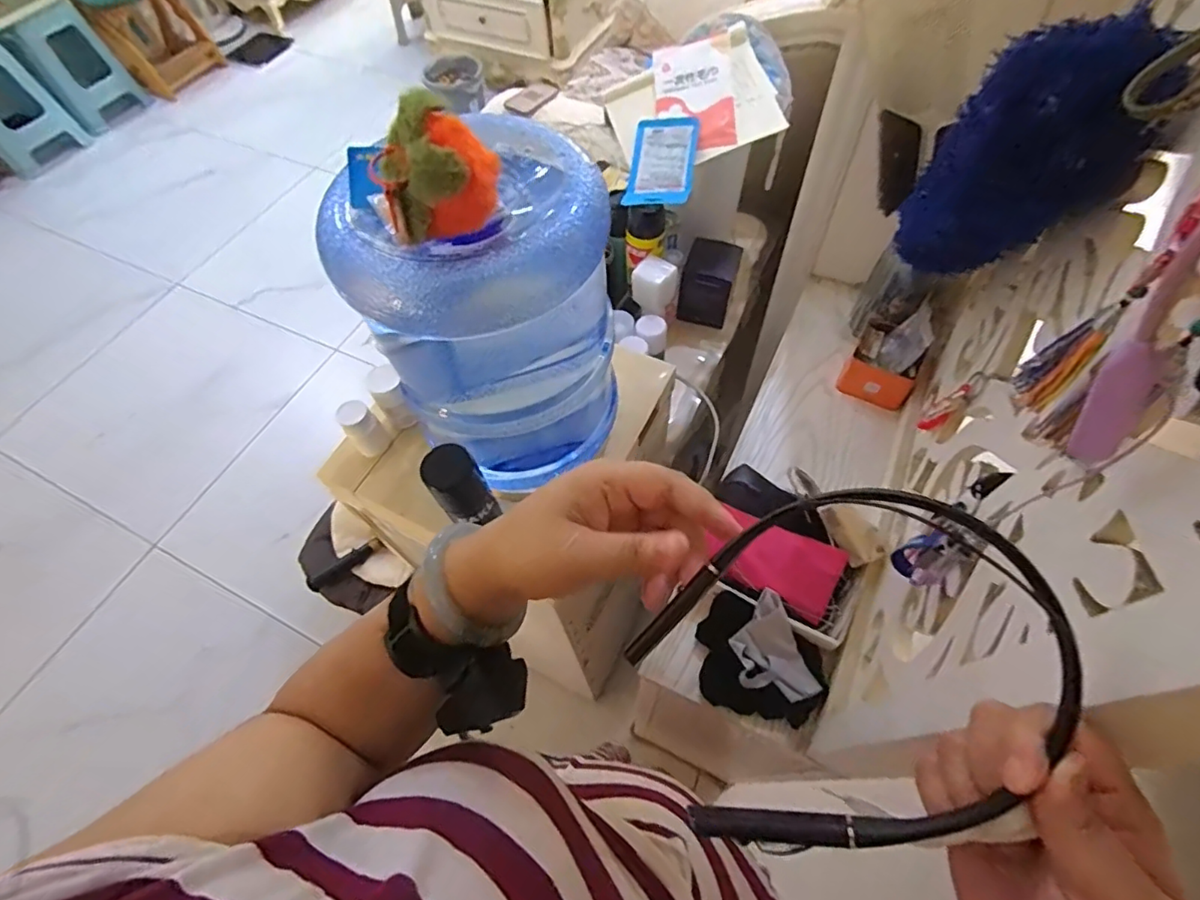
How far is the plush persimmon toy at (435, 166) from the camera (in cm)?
34.6
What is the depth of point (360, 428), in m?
0.583
